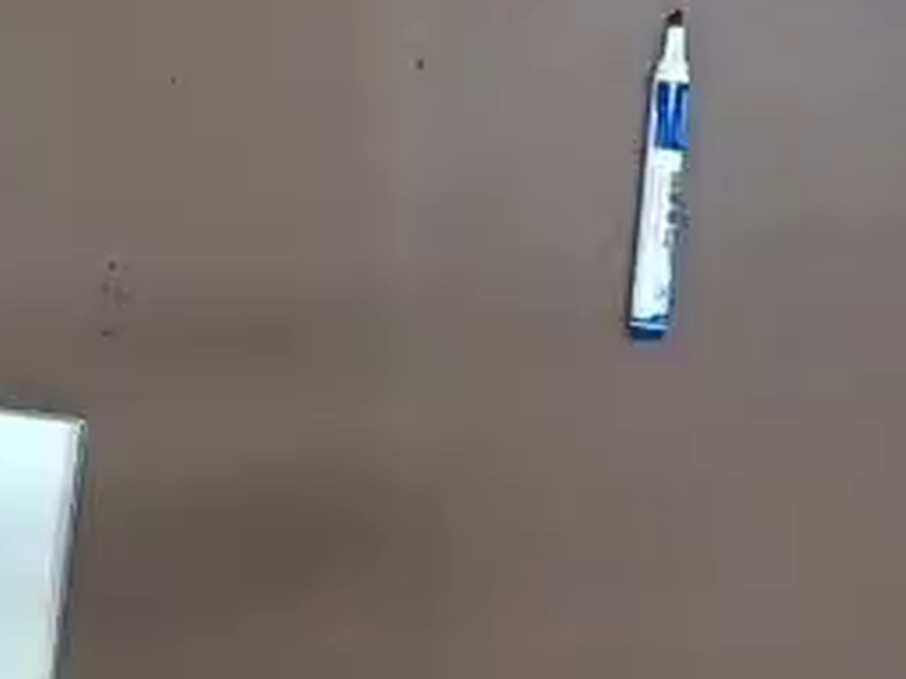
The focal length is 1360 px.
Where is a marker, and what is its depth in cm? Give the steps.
Location: (673, 78)
Edge pixels: (649, 339), (680, 11)
Size in pixels = √((680 - 649)² + (339 - 11)²) = 329 px
Actual size ≈ 13.8 cm
Distance = focal length · actual size / size in pixels = 1360 · 13.8 / 329 = 57.0 cm
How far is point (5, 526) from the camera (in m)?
0.573
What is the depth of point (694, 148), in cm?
57.6
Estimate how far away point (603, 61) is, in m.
0.571
